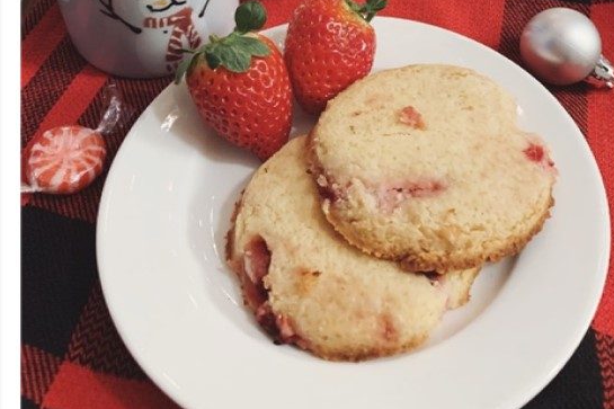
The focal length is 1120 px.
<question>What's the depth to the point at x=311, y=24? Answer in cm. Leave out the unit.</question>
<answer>43.7</answer>
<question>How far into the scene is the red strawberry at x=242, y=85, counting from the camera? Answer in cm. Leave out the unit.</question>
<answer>42.0</answer>
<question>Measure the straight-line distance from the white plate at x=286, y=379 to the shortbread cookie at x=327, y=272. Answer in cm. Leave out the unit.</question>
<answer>3.9</answer>
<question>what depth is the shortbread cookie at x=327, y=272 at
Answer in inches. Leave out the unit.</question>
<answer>15.2</answer>
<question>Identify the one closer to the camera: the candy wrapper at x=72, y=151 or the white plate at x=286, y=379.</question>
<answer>white plate</answer>
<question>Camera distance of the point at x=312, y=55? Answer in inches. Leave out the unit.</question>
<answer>17.2</answer>
